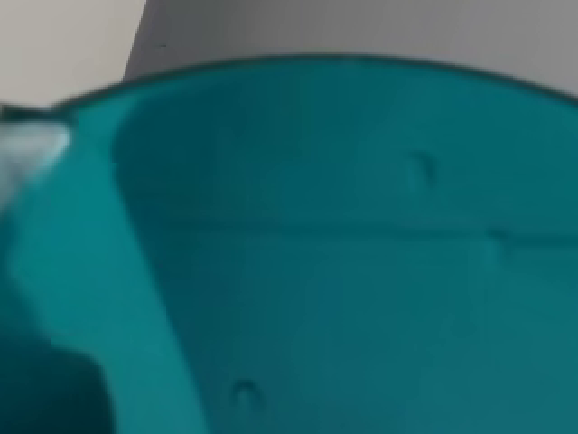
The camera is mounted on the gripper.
Can you tell if the spot at pixel <344, 35> is more than 1.2m away from the camera? No.
Which one is closer up, the spot at pixel <324, 6> or the spot at pixel <73, 4>? The nearer one is the spot at pixel <73, 4>.
How far away does the spot at pixel <273, 6> sit from the point where this was shot? Depth: 0.685m.
What depth does the camera see the spot at pixel <392, 29> at? The depth is 0.662m.
